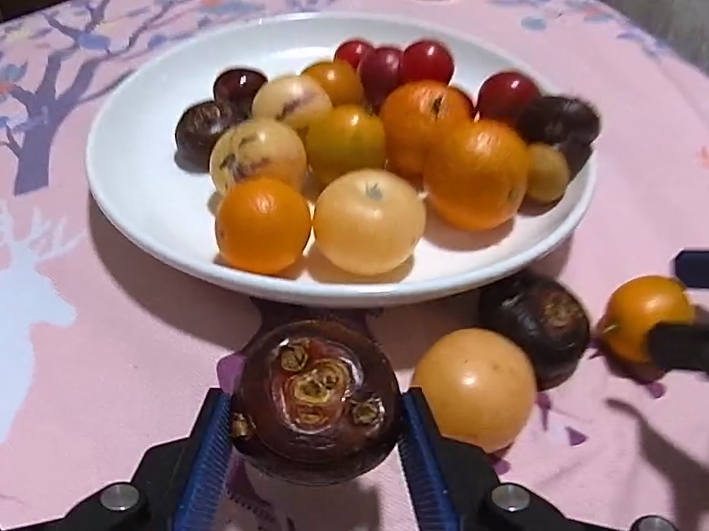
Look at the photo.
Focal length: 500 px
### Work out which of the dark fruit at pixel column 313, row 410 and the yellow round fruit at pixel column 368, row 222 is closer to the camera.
the dark fruit

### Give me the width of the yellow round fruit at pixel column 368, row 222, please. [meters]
0.040 meters

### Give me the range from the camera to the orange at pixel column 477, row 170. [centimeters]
18.6 centimeters

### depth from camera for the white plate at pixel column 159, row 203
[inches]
8.8 inches

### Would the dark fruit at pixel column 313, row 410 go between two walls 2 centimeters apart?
no

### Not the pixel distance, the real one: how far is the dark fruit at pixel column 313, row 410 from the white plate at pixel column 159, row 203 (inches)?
6.0 inches

